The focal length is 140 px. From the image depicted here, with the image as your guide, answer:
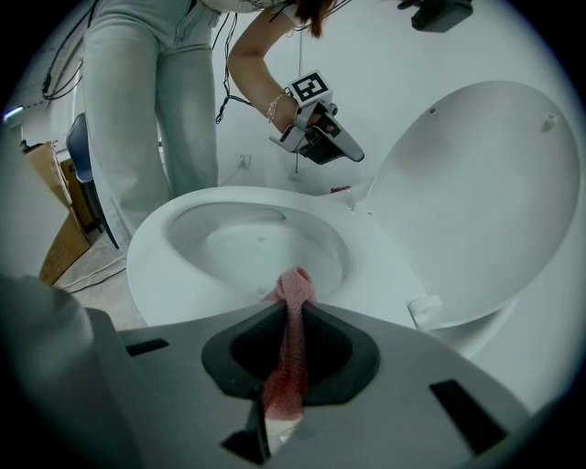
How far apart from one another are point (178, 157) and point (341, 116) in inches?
31.23

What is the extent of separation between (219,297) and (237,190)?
0.836ft

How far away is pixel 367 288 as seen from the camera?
0.474 feet

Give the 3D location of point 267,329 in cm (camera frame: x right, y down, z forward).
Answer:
(-1.7, 6.1, 7.9)

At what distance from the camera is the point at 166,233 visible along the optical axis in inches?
6.19

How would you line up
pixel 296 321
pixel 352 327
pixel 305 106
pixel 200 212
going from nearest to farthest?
1. pixel 352 327
2. pixel 296 321
3. pixel 305 106
4. pixel 200 212

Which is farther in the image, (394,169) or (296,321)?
(394,169)

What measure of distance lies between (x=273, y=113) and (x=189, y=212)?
0.253 m

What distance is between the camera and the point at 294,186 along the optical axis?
2.730 ft

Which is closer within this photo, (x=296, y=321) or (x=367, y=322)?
(x=367, y=322)

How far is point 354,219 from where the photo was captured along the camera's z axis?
0.959 feet

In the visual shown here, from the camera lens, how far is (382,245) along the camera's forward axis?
0.700 feet

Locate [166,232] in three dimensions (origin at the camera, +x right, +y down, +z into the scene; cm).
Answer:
(-18.6, -0.4, 15.9)

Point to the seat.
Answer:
(146, 266)

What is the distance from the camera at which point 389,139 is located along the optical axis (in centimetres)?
63.0

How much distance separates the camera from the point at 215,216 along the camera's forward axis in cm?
28.3

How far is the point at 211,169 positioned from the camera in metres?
0.433

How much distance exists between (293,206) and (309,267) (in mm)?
157
